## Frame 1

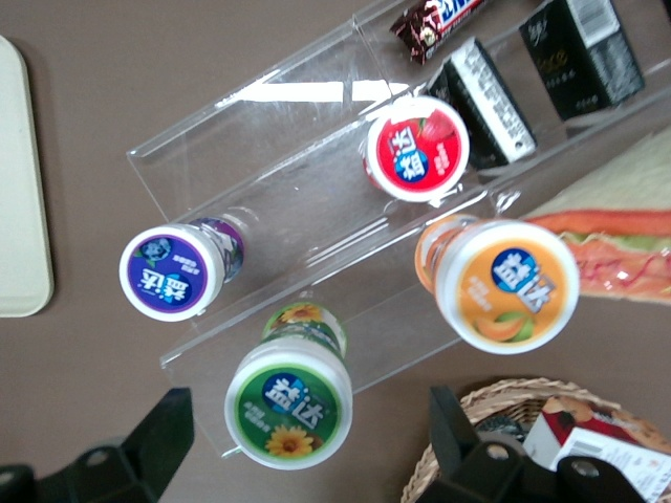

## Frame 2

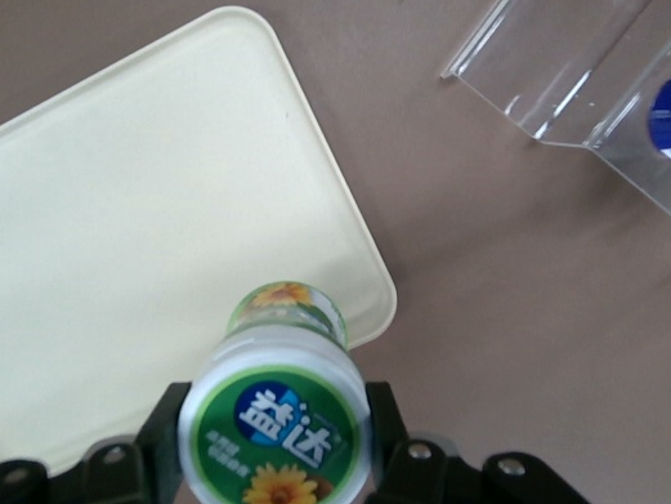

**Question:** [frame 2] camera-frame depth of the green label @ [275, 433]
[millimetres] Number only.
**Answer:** 136

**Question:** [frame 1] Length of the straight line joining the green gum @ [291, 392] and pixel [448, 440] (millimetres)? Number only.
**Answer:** 77

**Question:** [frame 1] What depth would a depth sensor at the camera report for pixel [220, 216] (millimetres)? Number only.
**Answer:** 388

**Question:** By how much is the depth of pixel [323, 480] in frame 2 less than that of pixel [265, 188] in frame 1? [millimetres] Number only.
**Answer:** 245

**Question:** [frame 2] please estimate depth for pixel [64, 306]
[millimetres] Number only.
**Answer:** 389

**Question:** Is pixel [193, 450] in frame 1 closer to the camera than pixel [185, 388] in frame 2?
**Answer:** No

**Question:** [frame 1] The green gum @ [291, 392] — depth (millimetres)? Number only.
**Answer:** 170

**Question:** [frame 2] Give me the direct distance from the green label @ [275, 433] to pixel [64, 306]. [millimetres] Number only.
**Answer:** 322

